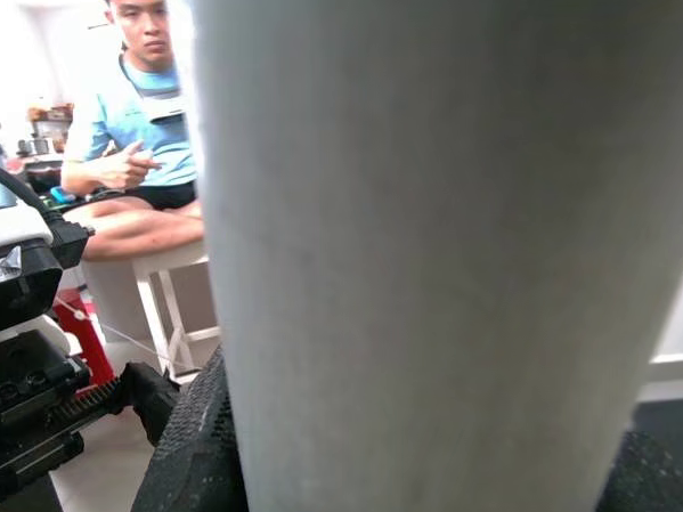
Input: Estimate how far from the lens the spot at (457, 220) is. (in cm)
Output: 3.2 cm
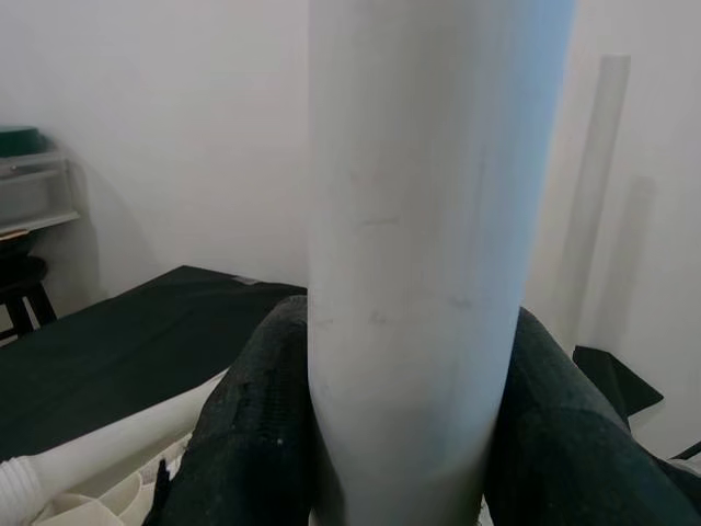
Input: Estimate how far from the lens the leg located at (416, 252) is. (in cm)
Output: 5.4 cm
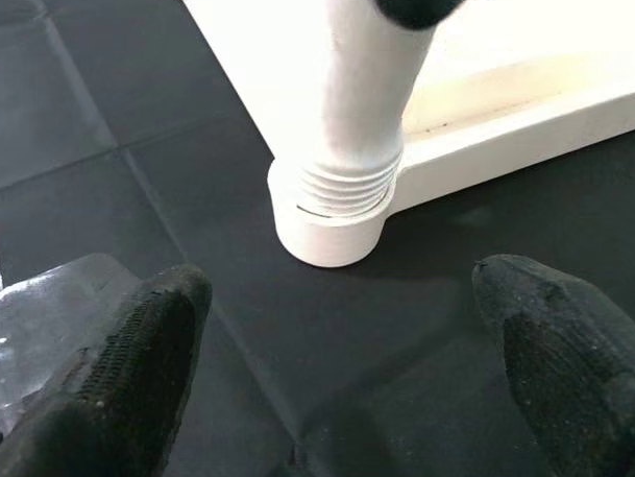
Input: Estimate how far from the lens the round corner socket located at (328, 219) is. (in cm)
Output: 17.0 cm
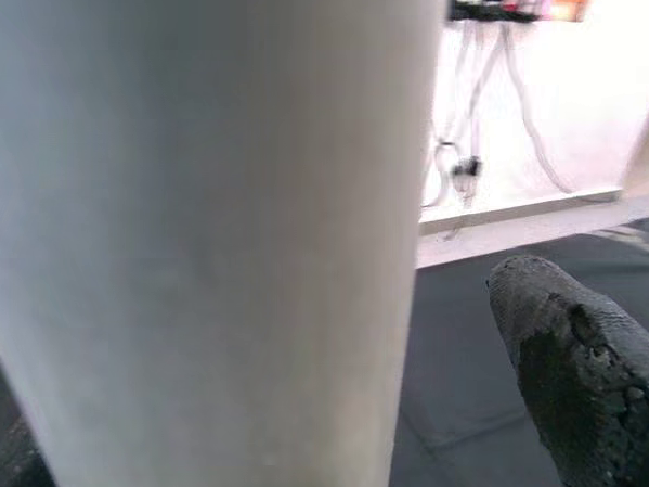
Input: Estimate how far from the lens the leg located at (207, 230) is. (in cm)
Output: 3.3 cm
